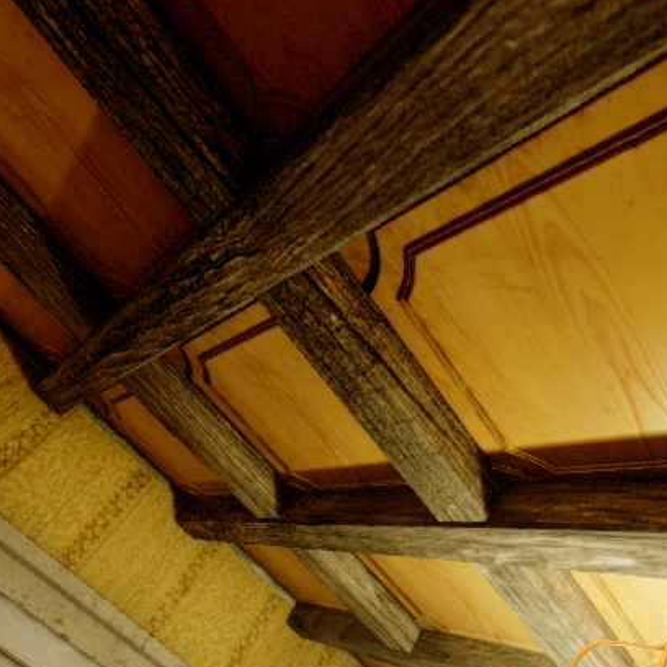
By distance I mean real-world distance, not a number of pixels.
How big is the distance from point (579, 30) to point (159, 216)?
3.12 ft

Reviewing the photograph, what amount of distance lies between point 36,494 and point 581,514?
2050 mm

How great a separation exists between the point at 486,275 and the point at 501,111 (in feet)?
1.06

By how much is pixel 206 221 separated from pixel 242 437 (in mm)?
939

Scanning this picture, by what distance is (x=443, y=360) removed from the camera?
1.07m

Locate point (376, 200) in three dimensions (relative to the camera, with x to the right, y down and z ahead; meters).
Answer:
(0.06, -0.18, 0.78)

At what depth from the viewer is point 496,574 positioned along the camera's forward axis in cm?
126

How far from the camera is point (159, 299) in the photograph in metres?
1.24

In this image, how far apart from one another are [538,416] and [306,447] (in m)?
0.76

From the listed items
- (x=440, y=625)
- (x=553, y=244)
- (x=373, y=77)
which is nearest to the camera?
(x=373, y=77)

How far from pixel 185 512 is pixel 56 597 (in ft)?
2.01

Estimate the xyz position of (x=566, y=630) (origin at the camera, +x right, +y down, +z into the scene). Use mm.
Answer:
(600, 764, 1250)

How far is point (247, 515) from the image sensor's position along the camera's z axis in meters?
1.93

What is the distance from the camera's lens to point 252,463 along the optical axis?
69.0 inches

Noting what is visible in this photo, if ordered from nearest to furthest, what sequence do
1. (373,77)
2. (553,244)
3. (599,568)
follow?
(373,77)
(553,244)
(599,568)

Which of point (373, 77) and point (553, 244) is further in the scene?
point (553, 244)

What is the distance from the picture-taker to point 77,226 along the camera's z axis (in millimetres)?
1458

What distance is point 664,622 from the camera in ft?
3.98

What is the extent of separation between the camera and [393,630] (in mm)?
1936

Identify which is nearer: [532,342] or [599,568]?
[532,342]

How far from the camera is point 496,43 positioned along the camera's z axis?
59 centimetres

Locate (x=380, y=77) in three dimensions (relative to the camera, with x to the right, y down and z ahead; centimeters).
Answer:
(6, -30, 67)

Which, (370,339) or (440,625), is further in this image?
(440,625)
